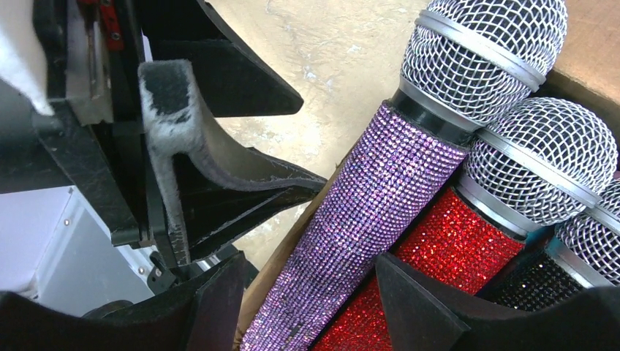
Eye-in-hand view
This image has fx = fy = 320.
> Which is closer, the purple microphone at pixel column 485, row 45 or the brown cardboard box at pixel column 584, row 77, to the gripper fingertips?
The purple microphone.
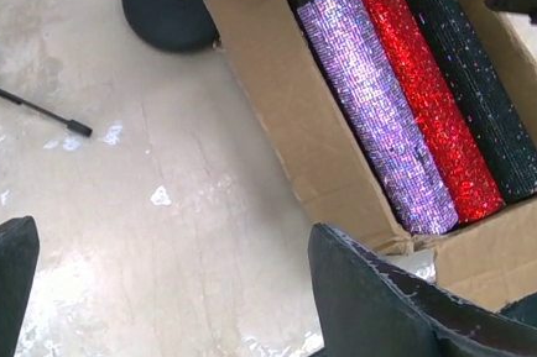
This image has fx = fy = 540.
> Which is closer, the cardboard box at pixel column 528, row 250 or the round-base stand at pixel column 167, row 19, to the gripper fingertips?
The cardboard box.
